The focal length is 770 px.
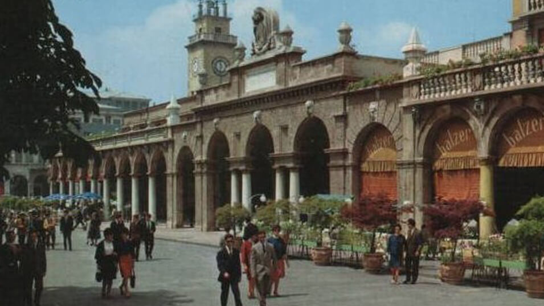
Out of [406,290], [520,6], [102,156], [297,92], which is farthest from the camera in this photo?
[102,156]

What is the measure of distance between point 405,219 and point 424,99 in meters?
4.45

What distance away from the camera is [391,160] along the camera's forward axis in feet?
96.6

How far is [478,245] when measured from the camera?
19781mm

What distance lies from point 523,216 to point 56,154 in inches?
483

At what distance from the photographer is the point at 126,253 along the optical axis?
17484mm

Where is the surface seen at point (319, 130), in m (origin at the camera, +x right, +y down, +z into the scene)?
(2.22, -1.06, 35.78)

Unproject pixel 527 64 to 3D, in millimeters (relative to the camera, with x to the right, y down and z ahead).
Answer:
(7617, -2629, 22922)

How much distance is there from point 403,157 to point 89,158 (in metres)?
15.2

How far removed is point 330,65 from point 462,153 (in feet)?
28.1

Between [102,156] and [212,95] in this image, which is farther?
[102,156]

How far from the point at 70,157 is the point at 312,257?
1226 centimetres

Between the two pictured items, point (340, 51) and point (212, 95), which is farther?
point (212, 95)

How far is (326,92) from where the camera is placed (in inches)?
1294

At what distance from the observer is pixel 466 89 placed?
2525cm

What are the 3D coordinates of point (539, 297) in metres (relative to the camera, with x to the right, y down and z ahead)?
(5.67, 3.07, 16.34)

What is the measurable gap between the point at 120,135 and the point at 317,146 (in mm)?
24278

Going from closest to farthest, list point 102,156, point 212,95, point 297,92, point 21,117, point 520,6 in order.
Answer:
point 21,117, point 520,6, point 297,92, point 212,95, point 102,156

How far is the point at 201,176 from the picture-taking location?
1729 inches

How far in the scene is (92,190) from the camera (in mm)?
63719

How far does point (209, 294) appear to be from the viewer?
17250 millimetres

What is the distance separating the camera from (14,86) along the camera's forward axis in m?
14.6

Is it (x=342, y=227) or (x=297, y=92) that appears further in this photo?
(x=297, y=92)
